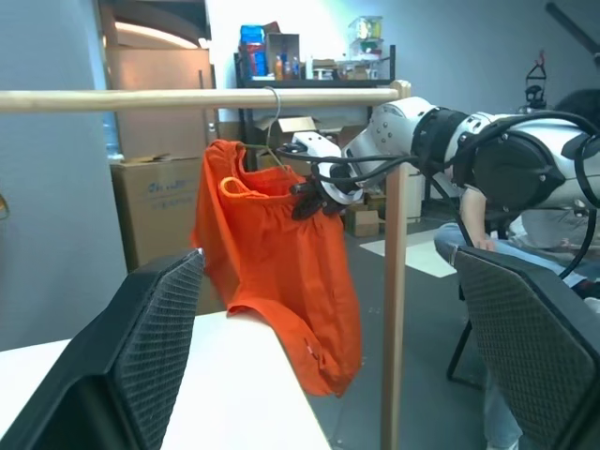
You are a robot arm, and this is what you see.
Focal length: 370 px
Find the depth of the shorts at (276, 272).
57.4 cm

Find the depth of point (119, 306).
6.9 cm

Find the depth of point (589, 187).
26.8 cm

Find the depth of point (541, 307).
6.9 cm

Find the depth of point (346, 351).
57.7 cm

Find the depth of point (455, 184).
34.8 cm

